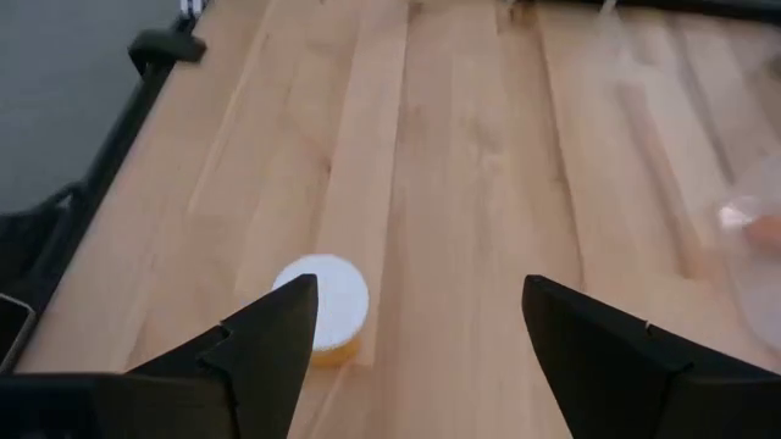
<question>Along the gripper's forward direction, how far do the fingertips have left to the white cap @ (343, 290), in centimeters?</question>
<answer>6.5 centimeters in the pointing direction.</answer>
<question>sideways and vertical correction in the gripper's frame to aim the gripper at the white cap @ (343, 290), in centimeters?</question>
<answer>The in-plane displacement from the gripper axis to the white cap @ (343, 290) amounts to 3.2 centimeters to the left and 3.8 centimeters down.</answer>
